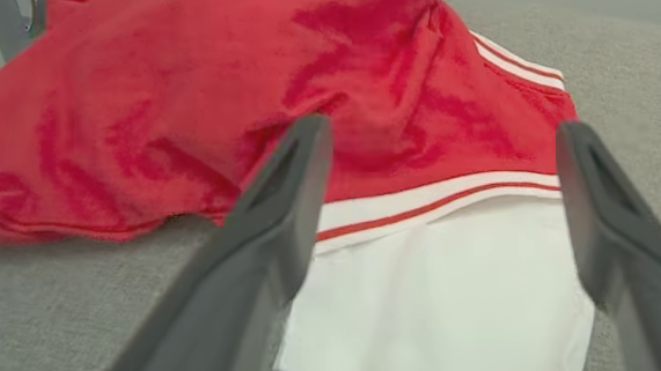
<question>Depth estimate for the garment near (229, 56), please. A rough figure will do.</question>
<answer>23 cm</answer>
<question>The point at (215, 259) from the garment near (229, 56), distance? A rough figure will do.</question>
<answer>16 cm</answer>
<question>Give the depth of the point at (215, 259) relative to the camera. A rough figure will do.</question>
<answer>8 cm</answer>
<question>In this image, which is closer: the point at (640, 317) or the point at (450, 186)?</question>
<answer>the point at (640, 317)</answer>
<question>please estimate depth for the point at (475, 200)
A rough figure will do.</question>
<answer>24 cm</answer>
